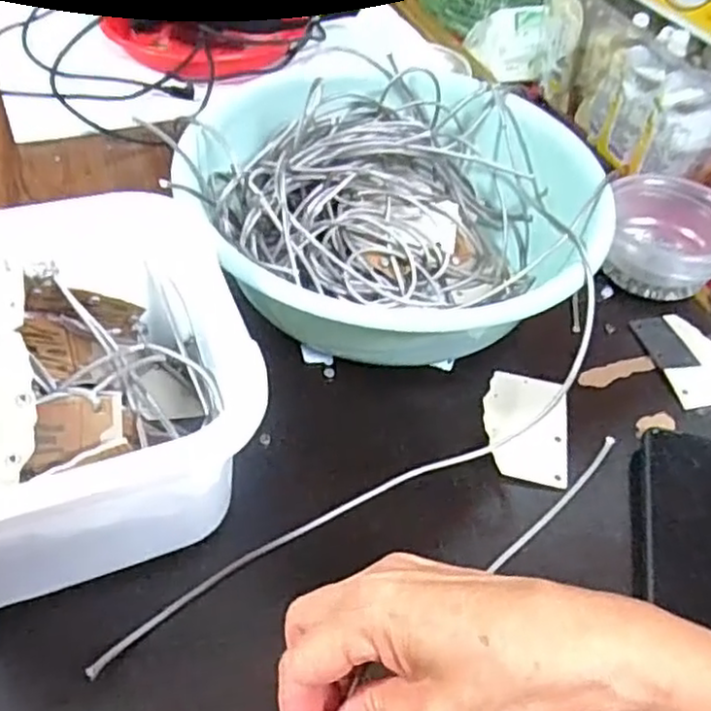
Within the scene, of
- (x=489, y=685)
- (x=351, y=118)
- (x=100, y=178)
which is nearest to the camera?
(x=489, y=685)

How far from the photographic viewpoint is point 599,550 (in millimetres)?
420

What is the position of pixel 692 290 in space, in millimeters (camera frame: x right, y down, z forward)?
(265, -51, 554)

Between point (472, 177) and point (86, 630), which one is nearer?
point (86, 630)

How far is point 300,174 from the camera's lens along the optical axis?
52.0cm

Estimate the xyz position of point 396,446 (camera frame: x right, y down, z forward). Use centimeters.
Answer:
(2.7, 6.0, 46.2)

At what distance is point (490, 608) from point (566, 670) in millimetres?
30

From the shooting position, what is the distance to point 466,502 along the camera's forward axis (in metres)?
0.441

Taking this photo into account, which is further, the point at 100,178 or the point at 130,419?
the point at 100,178

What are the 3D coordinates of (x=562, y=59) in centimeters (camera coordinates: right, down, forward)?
(23.3, -33.2, 78.9)

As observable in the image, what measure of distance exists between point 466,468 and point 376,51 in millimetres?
622

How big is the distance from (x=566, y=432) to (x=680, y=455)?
7.1cm

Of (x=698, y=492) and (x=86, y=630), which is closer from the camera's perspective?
(x=86, y=630)

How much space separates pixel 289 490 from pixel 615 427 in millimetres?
224

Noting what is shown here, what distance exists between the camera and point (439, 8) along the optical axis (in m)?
0.958

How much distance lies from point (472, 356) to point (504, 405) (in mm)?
49

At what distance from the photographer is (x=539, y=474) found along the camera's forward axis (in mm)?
450

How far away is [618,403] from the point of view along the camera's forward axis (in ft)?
1.638

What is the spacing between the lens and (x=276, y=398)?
47.0 cm

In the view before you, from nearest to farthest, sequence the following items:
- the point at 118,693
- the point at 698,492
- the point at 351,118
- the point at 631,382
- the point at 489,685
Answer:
the point at 489,685 < the point at 118,693 < the point at 698,492 < the point at 631,382 < the point at 351,118

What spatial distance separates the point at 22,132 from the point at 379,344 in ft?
1.547

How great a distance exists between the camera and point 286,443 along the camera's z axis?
17.86 inches

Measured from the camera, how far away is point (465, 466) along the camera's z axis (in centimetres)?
45.1
